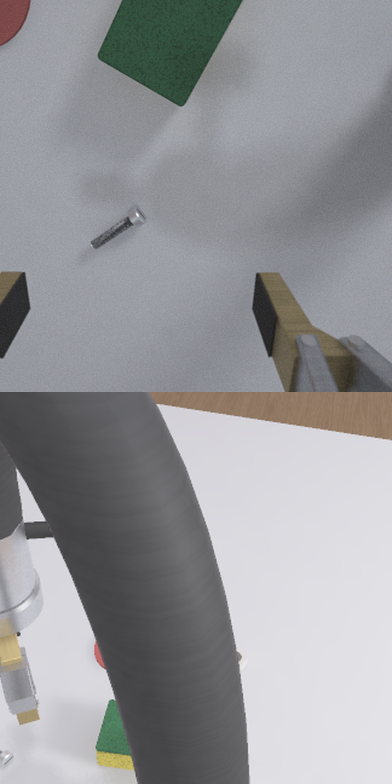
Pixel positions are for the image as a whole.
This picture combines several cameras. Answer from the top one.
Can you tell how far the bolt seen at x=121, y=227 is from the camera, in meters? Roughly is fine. ~0.33 meters
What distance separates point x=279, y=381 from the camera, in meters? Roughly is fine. ~0.42 meters
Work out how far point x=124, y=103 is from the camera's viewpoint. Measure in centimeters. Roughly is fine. ~31 centimeters
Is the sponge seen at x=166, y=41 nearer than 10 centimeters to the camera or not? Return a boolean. false
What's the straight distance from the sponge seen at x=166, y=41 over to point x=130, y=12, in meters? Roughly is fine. ~0.03 meters
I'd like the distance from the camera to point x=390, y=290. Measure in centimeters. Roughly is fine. ~38 centimeters
